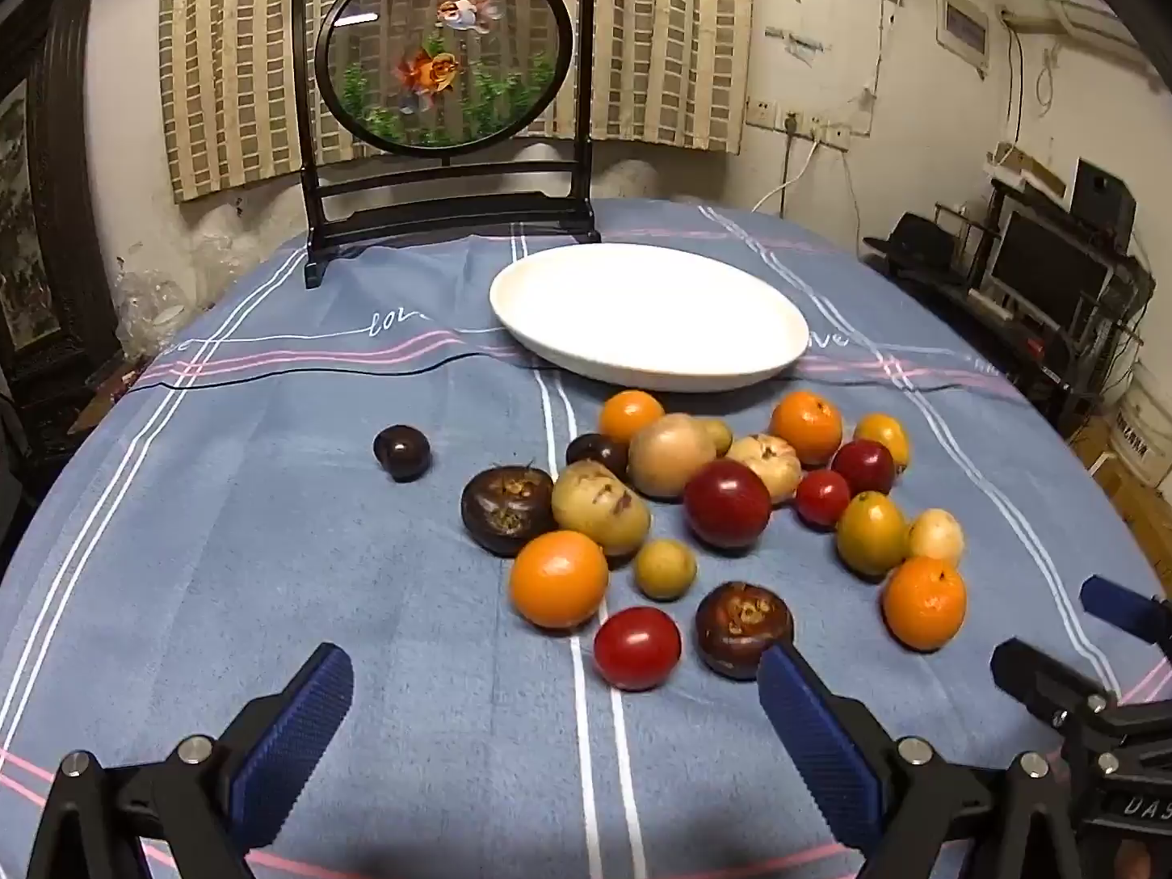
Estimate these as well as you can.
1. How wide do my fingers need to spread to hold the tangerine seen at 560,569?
0.037 meters.
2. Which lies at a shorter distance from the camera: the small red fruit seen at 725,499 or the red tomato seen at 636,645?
The red tomato.
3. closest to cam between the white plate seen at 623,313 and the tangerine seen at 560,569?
The tangerine.
